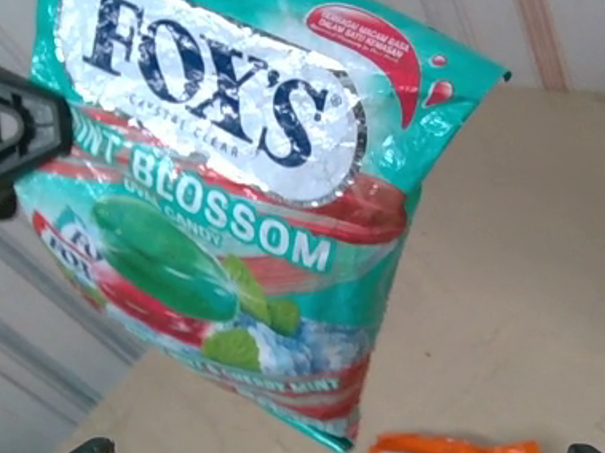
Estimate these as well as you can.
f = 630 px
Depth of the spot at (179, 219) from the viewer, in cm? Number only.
17.2

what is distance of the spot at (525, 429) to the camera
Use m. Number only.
0.423

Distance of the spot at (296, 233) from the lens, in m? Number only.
0.154

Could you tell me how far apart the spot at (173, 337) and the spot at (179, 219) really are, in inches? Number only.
1.8

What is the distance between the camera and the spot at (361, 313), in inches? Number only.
6.6

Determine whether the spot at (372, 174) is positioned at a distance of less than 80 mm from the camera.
Nope.

